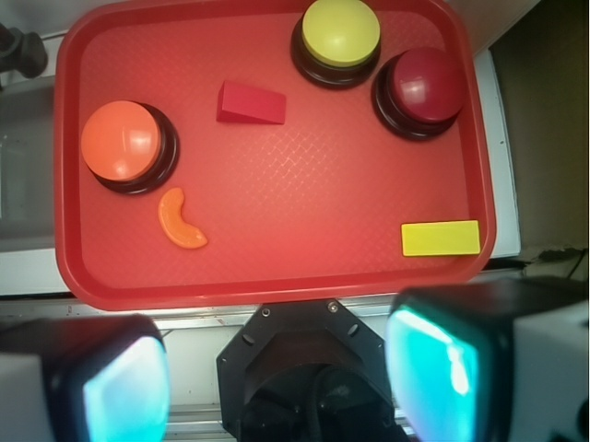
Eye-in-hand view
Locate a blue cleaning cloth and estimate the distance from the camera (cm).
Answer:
blue cleaning cloth not found
